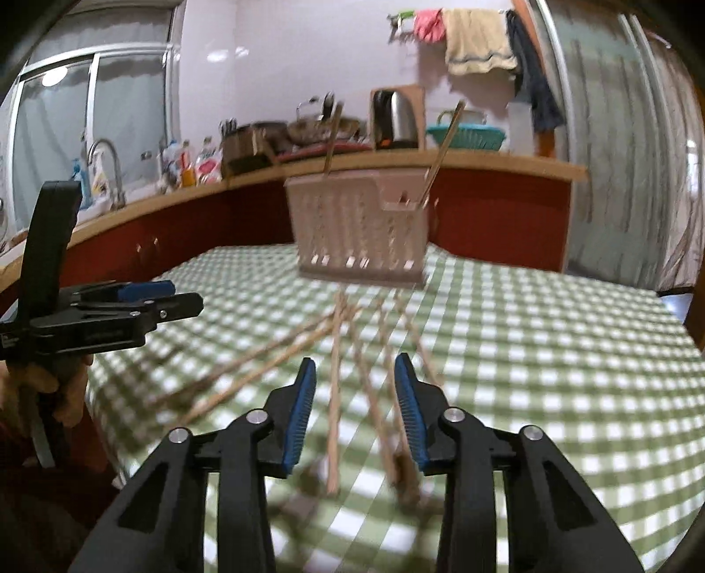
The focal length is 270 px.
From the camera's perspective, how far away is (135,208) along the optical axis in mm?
571

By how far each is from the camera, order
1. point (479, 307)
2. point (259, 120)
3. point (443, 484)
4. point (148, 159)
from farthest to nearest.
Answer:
point (259, 120)
point (148, 159)
point (479, 307)
point (443, 484)

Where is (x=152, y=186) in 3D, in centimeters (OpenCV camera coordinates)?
(-102.5, -56.1, 100.1)

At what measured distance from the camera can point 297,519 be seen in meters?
0.106

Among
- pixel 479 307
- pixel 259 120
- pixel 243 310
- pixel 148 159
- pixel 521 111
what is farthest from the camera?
pixel 259 120

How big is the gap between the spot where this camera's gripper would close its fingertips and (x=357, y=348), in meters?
0.112

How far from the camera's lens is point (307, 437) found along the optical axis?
157 mm

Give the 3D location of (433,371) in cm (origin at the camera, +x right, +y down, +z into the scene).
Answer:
(6.1, 5.7, 19.8)

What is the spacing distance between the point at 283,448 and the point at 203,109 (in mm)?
1794

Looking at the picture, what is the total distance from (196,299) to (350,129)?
96.3cm

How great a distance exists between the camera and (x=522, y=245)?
0.550 m

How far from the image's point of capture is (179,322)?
306 millimetres

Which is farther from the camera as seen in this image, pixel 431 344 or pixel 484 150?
pixel 484 150

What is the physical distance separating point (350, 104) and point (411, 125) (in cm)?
55.5

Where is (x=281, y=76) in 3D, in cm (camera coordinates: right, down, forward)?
(-41.4, -124.9, 110.9)

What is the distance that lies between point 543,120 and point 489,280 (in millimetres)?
878

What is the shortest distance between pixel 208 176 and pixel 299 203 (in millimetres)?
1010

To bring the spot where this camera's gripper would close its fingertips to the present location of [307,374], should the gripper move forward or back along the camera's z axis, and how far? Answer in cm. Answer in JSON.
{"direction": "back", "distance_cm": 1.9}

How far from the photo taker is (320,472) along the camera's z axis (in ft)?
0.442

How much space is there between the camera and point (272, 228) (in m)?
0.882

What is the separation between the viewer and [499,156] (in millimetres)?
467

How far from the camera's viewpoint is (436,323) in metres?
0.265

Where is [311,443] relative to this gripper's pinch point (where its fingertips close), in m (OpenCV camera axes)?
(-0.028, 0.057, 0.024)

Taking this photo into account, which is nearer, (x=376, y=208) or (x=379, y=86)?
(x=376, y=208)

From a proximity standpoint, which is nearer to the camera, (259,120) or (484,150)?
(484,150)

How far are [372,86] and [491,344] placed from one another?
1266mm

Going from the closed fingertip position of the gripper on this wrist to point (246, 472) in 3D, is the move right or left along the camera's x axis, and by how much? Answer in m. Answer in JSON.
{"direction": "left", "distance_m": 0.029}
